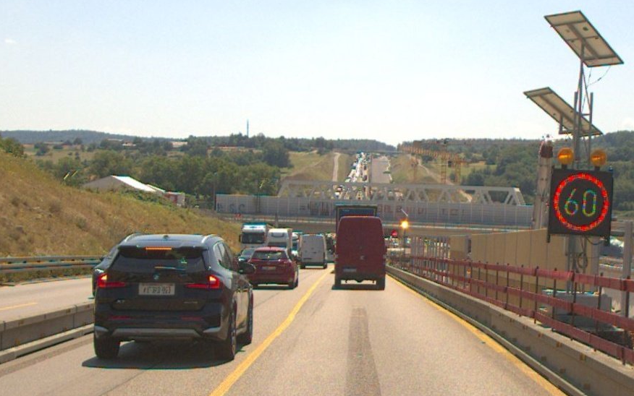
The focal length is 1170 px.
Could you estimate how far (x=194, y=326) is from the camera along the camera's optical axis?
14.4 m

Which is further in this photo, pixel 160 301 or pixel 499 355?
pixel 499 355

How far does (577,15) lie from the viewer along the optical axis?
25.2 meters

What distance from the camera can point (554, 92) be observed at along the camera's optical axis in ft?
85.2

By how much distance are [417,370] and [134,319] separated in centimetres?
353

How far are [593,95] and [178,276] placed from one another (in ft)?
45.0

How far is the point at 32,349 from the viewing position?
16.3 m

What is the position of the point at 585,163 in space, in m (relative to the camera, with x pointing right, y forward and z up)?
(5.89, 25.41, 0.73)

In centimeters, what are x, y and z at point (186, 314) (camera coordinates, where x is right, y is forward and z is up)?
(-159, 1432, -136)

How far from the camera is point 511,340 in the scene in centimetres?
1793

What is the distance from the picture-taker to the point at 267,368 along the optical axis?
14.4m

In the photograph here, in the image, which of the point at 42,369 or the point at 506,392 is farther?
the point at 42,369

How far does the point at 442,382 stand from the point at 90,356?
5.22m

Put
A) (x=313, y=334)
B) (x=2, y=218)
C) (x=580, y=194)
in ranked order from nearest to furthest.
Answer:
1. (x=313, y=334)
2. (x=580, y=194)
3. (x=2, y=218)

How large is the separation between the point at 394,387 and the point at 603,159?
1407 cm

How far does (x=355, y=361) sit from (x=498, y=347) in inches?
127

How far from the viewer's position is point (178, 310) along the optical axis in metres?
14.5

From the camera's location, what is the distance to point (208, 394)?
11.9m

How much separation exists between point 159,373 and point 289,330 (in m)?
7.12

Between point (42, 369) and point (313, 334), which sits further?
point (313, 334)

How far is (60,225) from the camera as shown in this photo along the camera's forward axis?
7961 cm

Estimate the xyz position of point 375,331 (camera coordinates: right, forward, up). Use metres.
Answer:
(1.05, 21.07, -2.30)

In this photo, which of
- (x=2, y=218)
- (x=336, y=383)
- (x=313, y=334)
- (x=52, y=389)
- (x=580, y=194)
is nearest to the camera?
(x=52, y=389)
